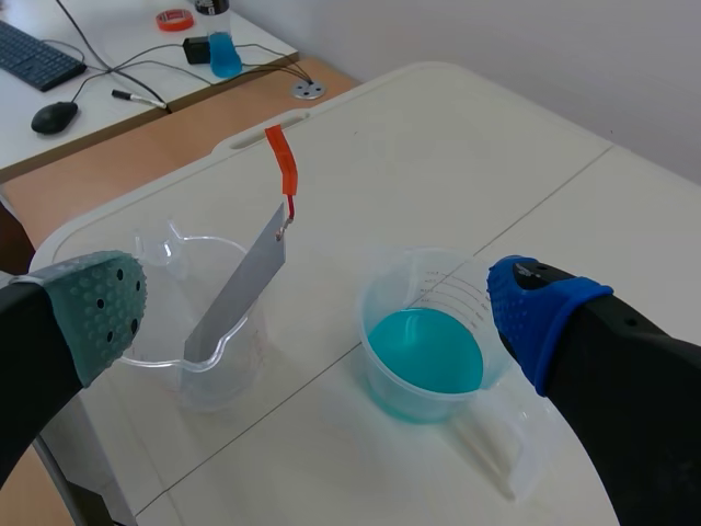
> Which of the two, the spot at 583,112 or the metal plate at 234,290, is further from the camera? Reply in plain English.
My answer is the spot at 583,112.
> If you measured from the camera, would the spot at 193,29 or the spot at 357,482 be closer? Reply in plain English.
The spot at 357,482.
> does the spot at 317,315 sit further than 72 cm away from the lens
no
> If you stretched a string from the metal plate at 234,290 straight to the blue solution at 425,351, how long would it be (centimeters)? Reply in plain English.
Close to 13.5 cm.
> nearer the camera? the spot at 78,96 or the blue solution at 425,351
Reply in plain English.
Closer: the blue solution at 425,351
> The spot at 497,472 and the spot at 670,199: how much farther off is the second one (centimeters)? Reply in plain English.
Around 14.3 cm deeper.
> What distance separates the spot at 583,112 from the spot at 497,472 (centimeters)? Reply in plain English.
My estimate is 54.6 cm.
